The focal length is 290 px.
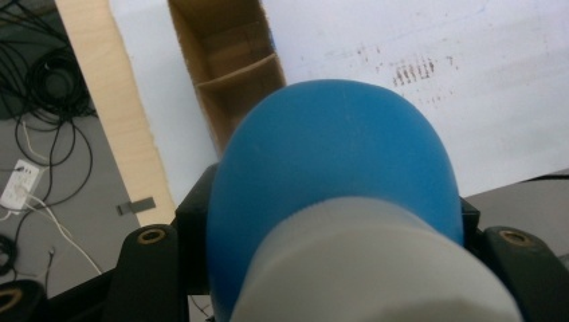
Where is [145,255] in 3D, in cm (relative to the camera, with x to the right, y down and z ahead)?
(-3.5, 2.4, 7.4)

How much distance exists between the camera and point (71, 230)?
129.8cm

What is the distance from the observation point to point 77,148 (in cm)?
125.7

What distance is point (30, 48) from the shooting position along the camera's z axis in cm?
117.1

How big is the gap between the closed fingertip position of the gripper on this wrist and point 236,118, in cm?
40.4

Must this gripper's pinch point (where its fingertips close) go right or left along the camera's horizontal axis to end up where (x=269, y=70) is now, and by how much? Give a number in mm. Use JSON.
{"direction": "left", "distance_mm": 30}

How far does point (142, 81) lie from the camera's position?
50.5 centimetres

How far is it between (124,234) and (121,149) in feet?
3.085

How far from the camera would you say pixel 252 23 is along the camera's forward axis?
480 mm

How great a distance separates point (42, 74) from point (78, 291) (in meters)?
1.505

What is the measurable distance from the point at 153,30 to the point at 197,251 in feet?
1.688

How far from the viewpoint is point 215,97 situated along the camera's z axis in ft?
1.372

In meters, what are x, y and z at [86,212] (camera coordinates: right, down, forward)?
(-0.885, 0.227, 1.290)

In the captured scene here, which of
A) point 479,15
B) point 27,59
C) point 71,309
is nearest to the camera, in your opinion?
point 71,309

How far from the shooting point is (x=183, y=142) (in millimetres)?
518

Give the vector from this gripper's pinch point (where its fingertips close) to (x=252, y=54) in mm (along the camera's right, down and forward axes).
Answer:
(-63, -186, 371)

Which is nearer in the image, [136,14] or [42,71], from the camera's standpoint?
[136,14]

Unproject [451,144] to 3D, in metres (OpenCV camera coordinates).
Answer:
(0.295, -0.031, 0.514)

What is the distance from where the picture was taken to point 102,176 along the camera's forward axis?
127.1cm

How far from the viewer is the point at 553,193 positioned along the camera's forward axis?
1.252 metres

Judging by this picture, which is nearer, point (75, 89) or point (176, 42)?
point (176, 42)

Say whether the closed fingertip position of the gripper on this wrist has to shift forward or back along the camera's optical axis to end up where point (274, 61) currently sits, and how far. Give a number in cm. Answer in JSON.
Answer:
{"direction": "forward", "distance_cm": 22.1}

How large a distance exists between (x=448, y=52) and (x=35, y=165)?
159.0cm

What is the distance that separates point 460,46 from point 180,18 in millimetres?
450

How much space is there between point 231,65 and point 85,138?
1089 mm

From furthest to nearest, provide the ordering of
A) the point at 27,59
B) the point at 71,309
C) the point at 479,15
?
the point at 27,59, the point at 479,15, the point at 71,309

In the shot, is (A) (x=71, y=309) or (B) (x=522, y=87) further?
(B) (x=522, y=87)
